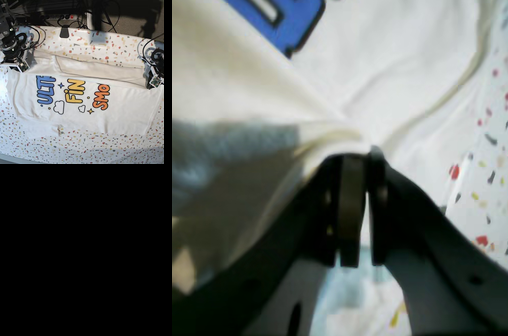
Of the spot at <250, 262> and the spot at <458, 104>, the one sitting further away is the spot at <458, 104>.
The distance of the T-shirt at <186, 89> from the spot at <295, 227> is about 0.078 m.
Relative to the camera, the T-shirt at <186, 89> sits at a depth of 0.114 m.
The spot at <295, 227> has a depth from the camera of 0.074 m.
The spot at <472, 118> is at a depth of 0.233 m.
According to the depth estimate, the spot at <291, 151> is 0.123 m from the camera.
